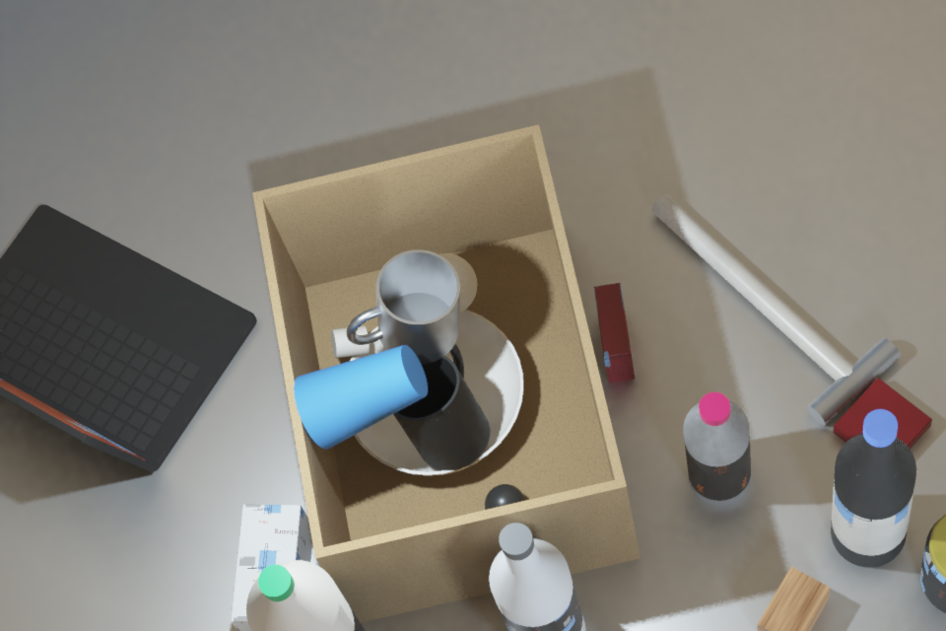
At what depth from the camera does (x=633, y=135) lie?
241.4 centimetres

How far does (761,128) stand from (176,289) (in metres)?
0.675

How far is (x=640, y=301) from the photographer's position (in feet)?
7.644

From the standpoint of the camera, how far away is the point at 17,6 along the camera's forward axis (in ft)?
8.517

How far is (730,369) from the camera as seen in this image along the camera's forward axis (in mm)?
2284

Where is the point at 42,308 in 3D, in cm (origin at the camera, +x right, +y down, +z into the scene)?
(-48.1, -0.8, 240.8)

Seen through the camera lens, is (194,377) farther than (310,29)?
No

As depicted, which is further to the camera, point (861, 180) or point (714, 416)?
point (861, 180)

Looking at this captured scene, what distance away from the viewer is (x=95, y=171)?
2487mm

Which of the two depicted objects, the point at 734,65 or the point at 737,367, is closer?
the point at 737,367

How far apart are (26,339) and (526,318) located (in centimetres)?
55.9

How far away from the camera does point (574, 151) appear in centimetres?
241.5

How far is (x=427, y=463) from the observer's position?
7.425 feet

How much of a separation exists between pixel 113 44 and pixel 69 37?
57 millimetres

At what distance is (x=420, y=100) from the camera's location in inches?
97.20

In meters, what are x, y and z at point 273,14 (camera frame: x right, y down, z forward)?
(-0.236, -0.356, 2.543)

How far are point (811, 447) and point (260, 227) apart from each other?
613mm
